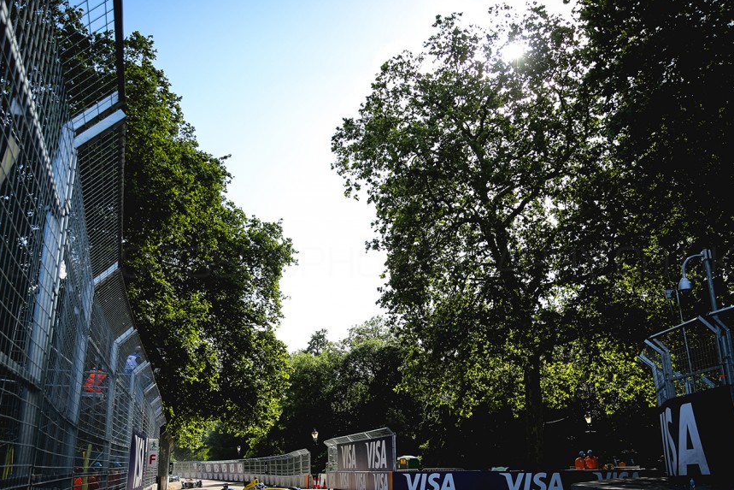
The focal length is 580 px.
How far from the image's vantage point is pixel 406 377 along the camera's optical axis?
23.3 meters

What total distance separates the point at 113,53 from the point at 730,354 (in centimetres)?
676

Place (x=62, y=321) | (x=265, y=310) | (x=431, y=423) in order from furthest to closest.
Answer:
1. (x=431, y=423)
2. (x=265, y=310)
3. (x=62, y=321)

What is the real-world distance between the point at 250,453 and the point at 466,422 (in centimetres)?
3356

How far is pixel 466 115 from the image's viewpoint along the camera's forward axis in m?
20.0

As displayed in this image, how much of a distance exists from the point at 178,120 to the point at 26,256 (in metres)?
20.5

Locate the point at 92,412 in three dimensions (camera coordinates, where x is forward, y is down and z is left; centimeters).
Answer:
(567, 164, 268)

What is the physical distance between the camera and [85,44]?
11.8 feet

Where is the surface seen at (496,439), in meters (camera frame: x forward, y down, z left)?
(38.23, 12.93, -8.56)

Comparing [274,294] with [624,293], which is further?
[274,294]

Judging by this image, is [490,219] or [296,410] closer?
[490,219]

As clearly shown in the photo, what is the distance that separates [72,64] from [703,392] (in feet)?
22.5

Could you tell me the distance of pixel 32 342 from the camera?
2.94m

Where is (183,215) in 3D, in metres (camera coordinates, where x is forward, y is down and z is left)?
(18.82, -0.93, 5.90)

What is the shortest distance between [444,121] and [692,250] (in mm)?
8621

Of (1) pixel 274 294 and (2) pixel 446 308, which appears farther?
(1) pixel 274 294

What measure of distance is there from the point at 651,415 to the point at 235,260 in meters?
26.0

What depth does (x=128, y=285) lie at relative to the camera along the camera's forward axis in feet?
62.0

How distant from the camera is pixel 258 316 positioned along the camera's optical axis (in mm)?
25784

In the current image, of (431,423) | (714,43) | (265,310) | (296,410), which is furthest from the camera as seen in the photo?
(296,410)

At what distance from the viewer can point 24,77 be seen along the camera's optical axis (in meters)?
2.34

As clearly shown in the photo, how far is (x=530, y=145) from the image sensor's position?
19531 millimetres

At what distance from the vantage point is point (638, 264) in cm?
1849
